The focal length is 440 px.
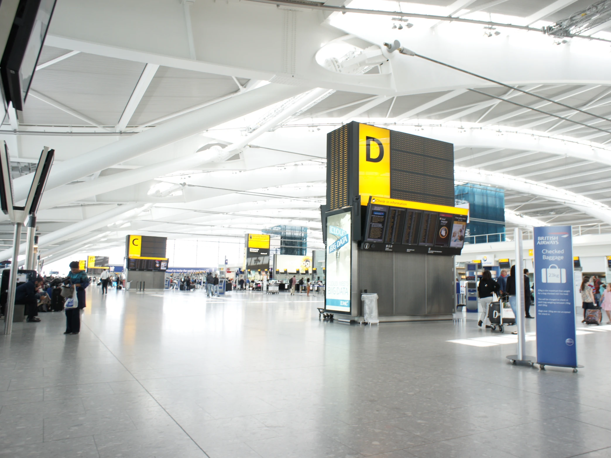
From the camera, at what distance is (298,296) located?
109ft

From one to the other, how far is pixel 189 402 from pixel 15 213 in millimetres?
8816

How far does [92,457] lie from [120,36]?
334 inches

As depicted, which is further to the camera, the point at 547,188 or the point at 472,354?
the point at 547,188

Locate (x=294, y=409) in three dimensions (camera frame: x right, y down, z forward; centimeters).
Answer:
(-9, 156, 379)

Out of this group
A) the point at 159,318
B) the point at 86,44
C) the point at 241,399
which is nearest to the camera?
the point at 241,399

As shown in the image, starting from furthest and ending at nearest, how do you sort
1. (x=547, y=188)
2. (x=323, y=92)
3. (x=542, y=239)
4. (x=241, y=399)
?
(x=547, y=188), (x=323, y=92), (x=542, y=239), (x=241, y=399)

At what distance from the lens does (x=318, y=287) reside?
40.0 metres

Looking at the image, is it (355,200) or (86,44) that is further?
(355,200)

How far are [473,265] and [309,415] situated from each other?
28.8 metres

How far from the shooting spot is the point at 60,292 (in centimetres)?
1561

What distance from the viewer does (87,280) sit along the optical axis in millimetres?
8967

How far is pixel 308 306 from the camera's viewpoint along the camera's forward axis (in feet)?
67.8

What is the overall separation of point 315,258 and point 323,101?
113 feet

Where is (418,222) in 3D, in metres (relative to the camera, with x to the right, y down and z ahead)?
(3.51, -0.20, 13.66)

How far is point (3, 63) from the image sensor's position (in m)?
3.73

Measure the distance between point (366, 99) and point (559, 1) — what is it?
27.2ft

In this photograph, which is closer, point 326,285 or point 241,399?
point 241,399

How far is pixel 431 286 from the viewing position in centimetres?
1419

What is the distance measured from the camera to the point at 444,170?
15.0 meters

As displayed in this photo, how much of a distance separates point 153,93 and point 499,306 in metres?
11.7

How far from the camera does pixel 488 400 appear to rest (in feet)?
13.7

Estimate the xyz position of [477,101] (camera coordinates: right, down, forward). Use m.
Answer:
(8.00, -5.95, 20.32)
